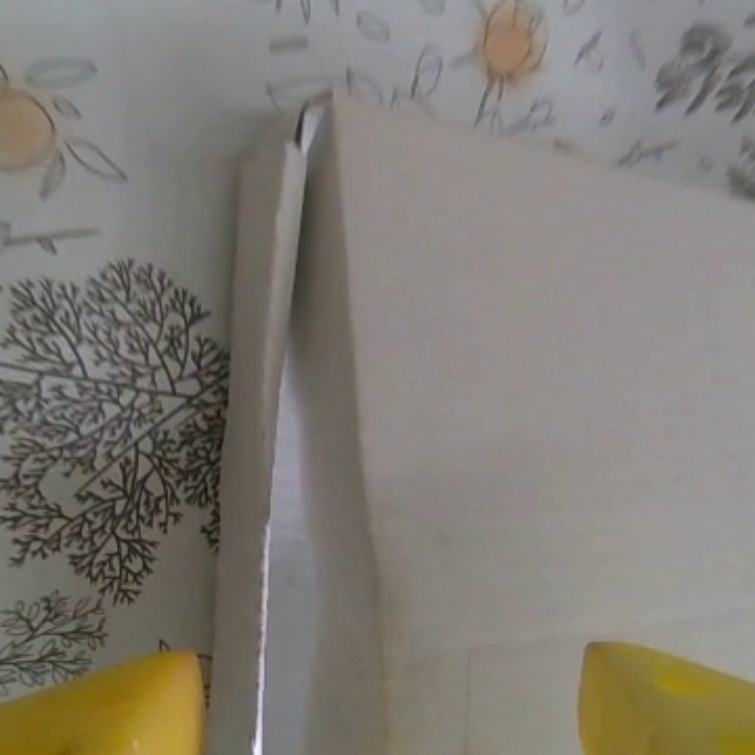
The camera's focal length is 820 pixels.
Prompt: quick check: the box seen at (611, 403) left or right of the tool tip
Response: Right.

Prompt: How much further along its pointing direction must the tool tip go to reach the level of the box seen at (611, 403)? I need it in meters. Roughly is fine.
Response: 0.06m.

